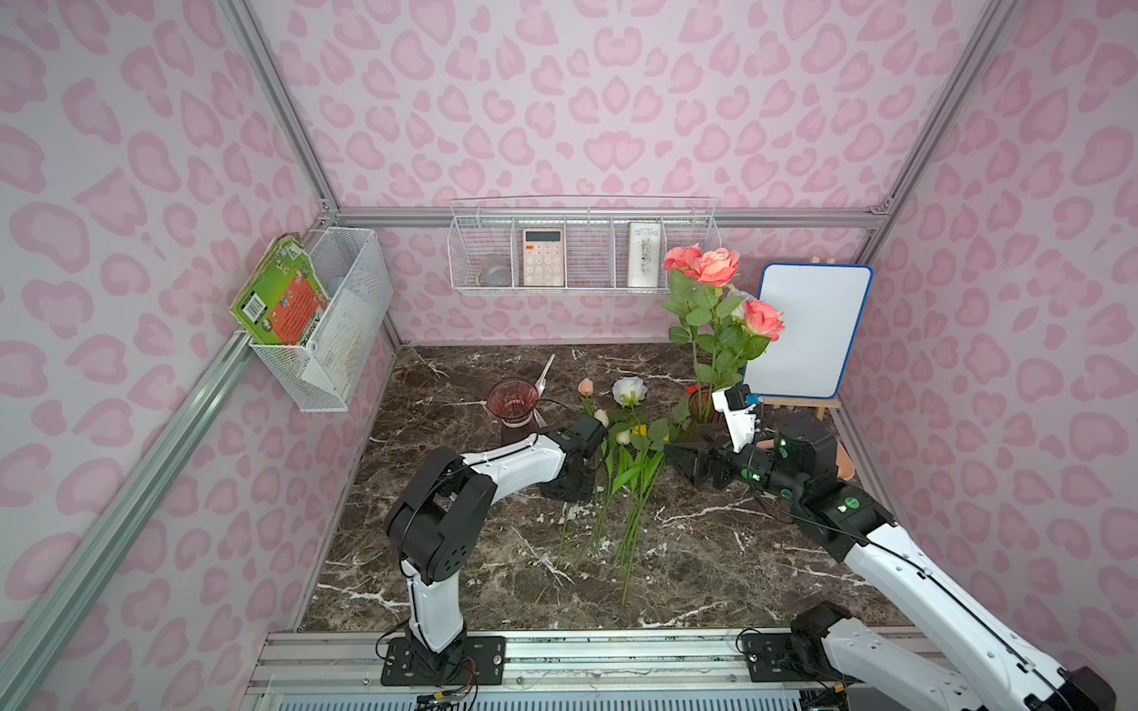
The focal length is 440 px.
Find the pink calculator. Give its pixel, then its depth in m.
(543, 249), 0.955 m
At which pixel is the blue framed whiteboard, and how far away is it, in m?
(821, 307), 0.903 m
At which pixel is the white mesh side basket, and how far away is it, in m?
(323, 374), 0.735 m
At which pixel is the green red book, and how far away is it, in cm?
(280, 299), 72.7 cm
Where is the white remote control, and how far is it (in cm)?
(644, 246), 93.8 cm
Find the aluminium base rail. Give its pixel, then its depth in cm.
(690, 661), 76.0 cm
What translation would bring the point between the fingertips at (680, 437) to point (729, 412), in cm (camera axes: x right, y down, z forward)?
5.2, -4.7, -8.7
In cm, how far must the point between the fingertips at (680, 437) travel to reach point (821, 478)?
22.2
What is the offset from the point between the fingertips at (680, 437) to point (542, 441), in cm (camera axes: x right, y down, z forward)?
-22.2, -0.1, -5.8
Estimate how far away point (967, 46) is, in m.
0.751
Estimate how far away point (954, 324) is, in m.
0.837
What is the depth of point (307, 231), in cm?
89.2
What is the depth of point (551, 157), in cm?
90.4
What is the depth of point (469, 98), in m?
0.821
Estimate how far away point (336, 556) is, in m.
0.871
